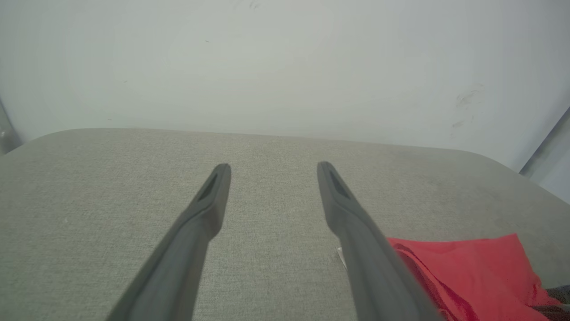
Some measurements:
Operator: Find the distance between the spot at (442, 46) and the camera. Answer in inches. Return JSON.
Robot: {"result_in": 24.0}
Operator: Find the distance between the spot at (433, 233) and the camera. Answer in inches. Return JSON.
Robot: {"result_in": 11.2}
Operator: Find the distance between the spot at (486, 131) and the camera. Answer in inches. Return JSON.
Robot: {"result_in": 31.8}
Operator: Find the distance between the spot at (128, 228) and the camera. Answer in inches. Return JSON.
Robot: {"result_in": 8.9}
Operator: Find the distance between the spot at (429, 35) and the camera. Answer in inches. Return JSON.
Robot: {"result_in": 23.1}
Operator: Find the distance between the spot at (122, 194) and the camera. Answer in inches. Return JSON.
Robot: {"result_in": 10.4}
